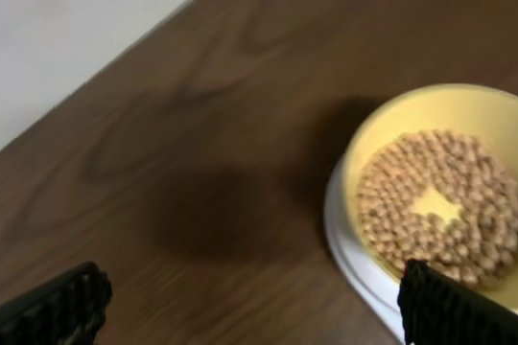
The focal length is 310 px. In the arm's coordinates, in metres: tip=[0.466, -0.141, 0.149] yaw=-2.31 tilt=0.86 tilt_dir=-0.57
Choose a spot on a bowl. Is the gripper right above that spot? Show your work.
Bowl: at (446, 96)
Going straight down, the gripper lands at: (291, 294)
Offset right in the picture ≈ 0.100 m
Offset up in the picture ≈ 0.106 m
Picture right, in the arm's axes = (cos(yaw), sin(yaw)) = (cos(-2.31), sin(-2.31)) = (-0.674, -0.739)
Picture up, in the arm's axes = (-sin(yaw), cos(yaw)) = (0.739, -0.674)
Move = offset right × picture right + offset up × picture up = 0.100 × (-0.674, -0.739) + 0.106 × (0.739, -0.674) = (0.011, -0.145) m
Target = tip + move = (0.466, -0.141) + (0.011, -0.145) = (0.477, -0.286) m
Distance to move = √(0.011² + (-0.145)²) = 0.145 m
Lined up (within 0.02 m)? 0.145 ≥ 0.02, so no
